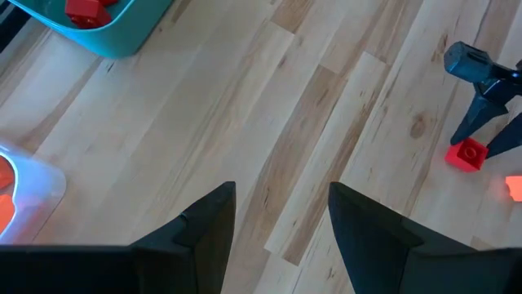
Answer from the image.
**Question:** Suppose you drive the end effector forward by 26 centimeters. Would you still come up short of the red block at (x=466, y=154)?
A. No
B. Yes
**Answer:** A

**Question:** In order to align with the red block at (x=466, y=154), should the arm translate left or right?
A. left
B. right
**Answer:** B

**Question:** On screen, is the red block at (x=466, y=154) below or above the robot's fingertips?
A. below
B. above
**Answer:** B

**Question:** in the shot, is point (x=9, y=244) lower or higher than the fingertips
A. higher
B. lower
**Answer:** B

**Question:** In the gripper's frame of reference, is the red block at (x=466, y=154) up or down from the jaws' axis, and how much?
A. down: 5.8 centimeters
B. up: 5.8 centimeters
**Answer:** A

